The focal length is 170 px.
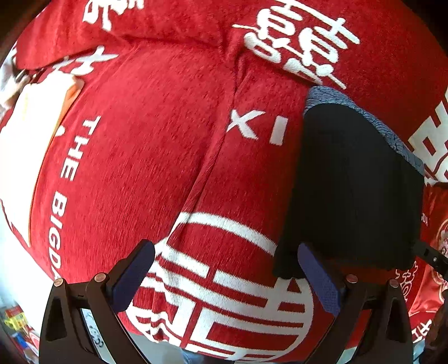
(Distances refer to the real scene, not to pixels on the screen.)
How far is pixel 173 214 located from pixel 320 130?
187 mm

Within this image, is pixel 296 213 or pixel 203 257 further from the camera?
pixel 203 257

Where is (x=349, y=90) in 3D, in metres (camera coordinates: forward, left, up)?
(0.177, -0.186, 0.151)

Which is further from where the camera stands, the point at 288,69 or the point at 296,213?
the point at 288,69

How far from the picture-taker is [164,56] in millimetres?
225

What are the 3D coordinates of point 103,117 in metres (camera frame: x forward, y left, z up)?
(0.192, 0.178, 0.107)

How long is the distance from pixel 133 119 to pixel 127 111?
21mm

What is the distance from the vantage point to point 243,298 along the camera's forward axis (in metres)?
0.17

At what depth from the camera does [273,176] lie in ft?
0.67

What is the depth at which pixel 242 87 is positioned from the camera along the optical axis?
244 mm

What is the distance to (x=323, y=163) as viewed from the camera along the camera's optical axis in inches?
5.38

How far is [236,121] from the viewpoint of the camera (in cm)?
23.5

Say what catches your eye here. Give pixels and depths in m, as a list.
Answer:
- red cover [146,157]: 0.197 m

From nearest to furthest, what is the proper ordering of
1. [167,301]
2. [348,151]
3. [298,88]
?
[348,151], [167,301], [298,88]

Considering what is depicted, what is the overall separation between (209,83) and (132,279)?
269 millimetres

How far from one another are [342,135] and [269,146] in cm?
9.9

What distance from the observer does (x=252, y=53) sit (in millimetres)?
206

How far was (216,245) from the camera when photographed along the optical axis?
0.625ft
